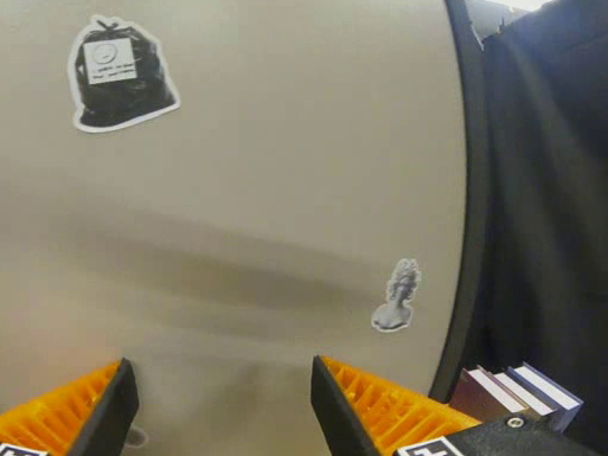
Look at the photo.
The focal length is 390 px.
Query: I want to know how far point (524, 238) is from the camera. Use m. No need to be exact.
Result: about 1.02 meters
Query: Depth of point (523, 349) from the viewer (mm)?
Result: about 917 millimeters
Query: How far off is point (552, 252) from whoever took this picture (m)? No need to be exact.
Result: about 0.91 meters
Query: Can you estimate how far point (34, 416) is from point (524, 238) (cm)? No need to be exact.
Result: about 119 centimeters
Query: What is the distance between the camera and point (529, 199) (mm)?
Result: about 1032 millimeters
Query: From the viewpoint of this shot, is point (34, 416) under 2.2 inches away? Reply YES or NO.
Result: NO
